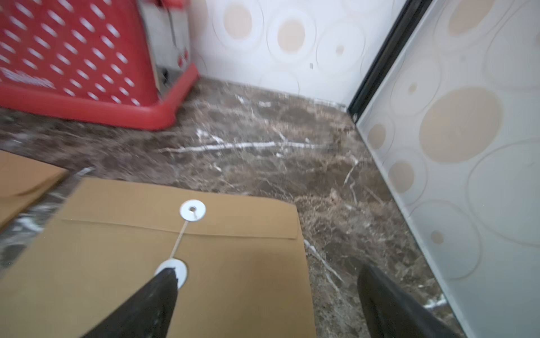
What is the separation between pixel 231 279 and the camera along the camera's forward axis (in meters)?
0.172

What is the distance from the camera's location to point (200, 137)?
0.925 feet

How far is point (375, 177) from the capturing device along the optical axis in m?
0.310

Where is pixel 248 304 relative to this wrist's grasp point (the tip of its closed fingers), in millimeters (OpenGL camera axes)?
(-18, -59, -67)

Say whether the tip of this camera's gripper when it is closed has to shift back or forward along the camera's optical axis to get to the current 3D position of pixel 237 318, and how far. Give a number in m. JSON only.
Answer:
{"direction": "forward", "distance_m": 0.059}

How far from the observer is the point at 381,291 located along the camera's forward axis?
7.8 centimetres

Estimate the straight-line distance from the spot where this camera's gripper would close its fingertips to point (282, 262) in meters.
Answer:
0.103

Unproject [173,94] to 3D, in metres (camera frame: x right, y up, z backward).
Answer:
(-0.137, 0.099, -0.272)

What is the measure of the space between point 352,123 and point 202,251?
0.372m

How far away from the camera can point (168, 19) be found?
9.36 inches

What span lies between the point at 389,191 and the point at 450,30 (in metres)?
0.263

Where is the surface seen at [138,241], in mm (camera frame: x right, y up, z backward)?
(-121, -64, -175)

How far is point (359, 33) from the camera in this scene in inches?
15.53

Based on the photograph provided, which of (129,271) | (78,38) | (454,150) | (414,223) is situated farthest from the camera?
(414,223)

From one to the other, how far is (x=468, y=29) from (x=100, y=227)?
20.62 inches

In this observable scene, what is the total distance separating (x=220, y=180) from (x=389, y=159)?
0.347 metres

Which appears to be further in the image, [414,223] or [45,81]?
[414,223]

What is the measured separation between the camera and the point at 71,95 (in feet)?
0.718

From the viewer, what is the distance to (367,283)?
0.087m

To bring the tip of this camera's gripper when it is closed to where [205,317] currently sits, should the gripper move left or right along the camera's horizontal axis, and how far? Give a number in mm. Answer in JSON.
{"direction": "left", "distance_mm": 52}

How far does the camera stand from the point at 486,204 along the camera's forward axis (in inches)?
9.19

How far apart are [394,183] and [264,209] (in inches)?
11.60

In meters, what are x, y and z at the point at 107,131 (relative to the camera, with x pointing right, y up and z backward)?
(-0.216, 0.045, -0.251)

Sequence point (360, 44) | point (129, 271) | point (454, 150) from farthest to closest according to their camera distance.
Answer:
point (360, 44), point (454, 150), point (129, 271)

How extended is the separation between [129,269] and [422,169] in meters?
0.419

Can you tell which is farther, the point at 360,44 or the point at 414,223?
the point at 360,44
